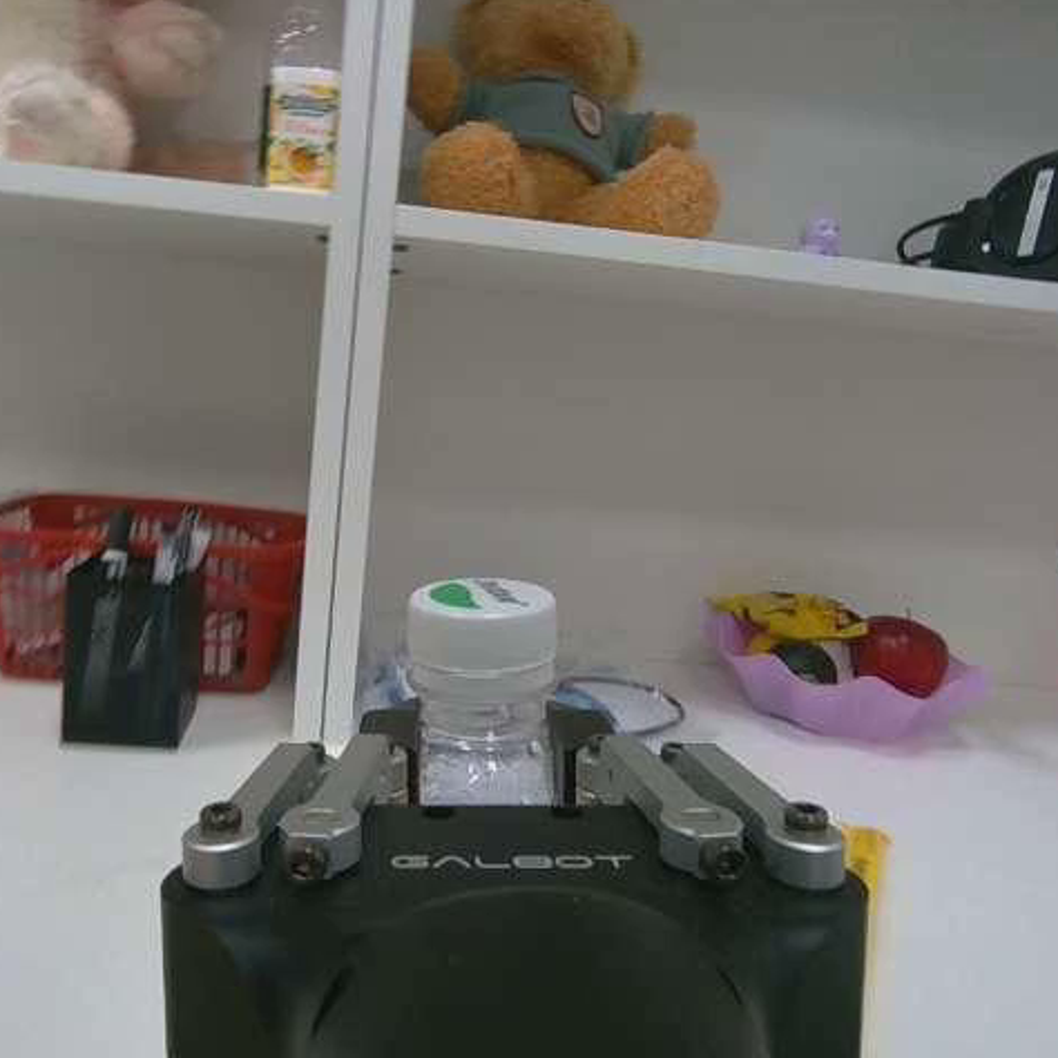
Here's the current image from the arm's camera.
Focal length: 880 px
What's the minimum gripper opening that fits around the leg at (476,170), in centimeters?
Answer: It's about 7cm across.
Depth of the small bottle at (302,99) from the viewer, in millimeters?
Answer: It's 535mm away.
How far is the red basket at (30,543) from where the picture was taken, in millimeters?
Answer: The camera is 596mm from the red basket at (30,543).
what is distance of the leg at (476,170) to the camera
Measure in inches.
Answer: I'd estimate 21in.
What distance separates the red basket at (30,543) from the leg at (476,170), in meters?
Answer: It's about 0.39m.
